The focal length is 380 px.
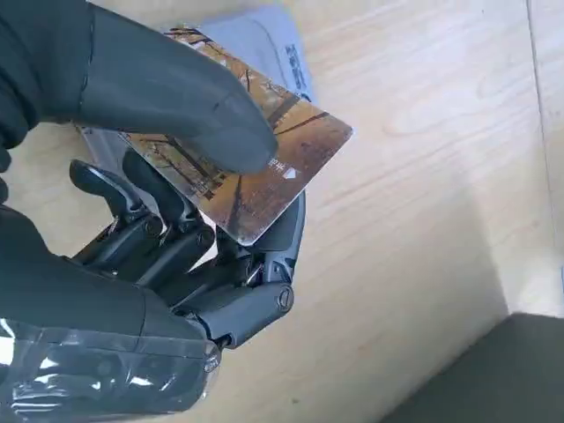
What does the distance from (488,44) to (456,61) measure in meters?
0.039

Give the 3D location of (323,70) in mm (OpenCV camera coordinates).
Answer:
(27, -93, 251)

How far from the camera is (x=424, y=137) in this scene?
12.08 inches

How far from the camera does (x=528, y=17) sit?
0.333 metres

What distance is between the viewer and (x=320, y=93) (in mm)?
254

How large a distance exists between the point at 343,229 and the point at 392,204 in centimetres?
5.0

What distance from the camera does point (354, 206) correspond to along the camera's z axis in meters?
0.289

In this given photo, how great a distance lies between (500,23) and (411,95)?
0.356 ft

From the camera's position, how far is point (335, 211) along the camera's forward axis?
0.281m

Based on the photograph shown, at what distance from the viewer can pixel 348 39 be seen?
25.5 cm

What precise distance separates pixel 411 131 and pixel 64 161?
0.240 metres

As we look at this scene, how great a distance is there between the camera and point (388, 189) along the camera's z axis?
0.301 m

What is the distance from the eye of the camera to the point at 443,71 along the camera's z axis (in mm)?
301

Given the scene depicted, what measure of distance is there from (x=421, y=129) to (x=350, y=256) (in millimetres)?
114

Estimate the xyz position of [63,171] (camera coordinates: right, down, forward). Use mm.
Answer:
(-113, -21, 191)

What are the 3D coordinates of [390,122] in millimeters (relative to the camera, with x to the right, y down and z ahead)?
(81, -67, 287)

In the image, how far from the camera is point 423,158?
311 millimetres

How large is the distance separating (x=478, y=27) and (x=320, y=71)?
0.155m
